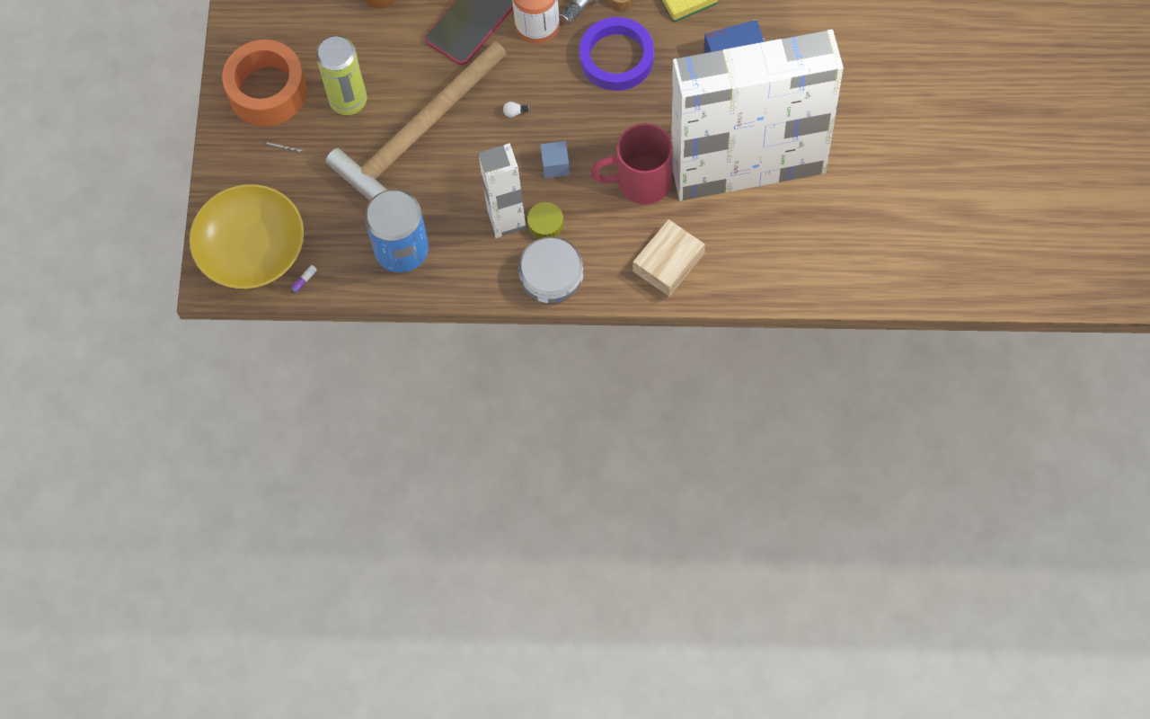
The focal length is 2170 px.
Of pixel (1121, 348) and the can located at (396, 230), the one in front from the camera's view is the can located at (396, 230).
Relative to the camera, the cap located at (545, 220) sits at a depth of 2.92m.
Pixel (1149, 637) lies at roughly 3.43m from the camera.
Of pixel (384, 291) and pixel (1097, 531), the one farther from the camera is pixel (1097, 531).
